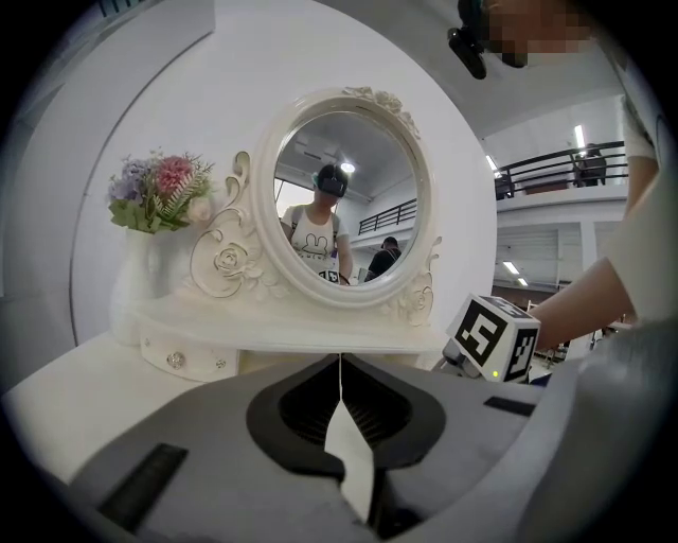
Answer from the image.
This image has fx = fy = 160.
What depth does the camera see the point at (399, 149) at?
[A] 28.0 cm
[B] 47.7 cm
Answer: B
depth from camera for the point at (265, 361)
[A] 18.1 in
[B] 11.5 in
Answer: B
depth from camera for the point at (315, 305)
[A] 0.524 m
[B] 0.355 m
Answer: B
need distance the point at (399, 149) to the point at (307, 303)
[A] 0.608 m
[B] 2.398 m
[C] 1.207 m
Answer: A
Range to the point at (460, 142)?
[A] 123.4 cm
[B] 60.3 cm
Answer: B
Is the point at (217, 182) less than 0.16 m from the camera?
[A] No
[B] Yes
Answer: A
